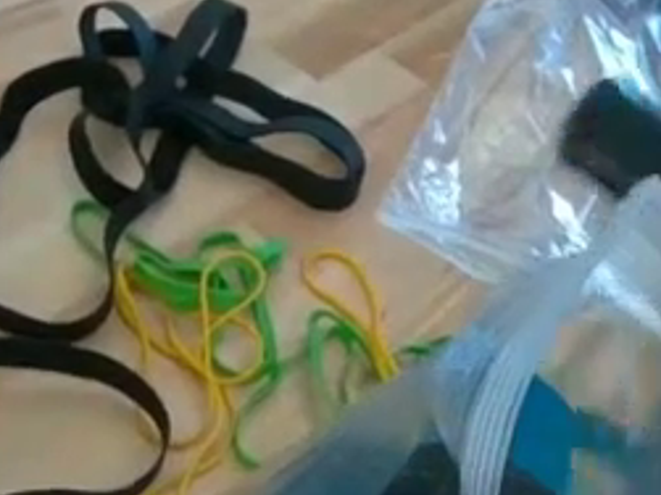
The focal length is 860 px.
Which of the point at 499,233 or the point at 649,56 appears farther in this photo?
the point at 649,56

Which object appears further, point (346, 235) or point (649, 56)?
point (649, 56)

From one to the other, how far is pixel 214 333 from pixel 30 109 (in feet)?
0.47

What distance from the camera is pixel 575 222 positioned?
1.401 ft

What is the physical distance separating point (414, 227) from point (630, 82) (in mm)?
161

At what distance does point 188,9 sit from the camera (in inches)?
19.11

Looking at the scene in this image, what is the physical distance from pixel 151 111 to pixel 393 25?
18.3 cm

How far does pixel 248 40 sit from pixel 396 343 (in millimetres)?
205

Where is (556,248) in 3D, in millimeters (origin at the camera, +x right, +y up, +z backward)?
(110, -1, -414)

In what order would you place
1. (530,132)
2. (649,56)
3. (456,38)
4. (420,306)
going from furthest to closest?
(456,38), (649,56), (530,132), (420,306)

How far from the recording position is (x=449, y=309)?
38.2 cm

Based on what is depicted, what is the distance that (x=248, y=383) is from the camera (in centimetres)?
33.0

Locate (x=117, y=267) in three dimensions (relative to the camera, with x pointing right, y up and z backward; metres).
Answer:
(-0.085, -0.009, -0.347)

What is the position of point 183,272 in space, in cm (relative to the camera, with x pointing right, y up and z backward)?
(-6.0, -1.1, -35.3)

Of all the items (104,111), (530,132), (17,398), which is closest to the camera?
(17,398)

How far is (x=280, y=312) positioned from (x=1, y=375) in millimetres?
112

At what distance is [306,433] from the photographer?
322mm

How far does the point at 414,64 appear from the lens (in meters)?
0.50

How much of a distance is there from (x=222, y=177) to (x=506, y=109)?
0.476 feet

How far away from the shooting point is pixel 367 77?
0.48 meters

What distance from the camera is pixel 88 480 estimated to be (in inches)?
11.39

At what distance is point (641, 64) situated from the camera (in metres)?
0.48

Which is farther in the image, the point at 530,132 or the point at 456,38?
the point at 456,38
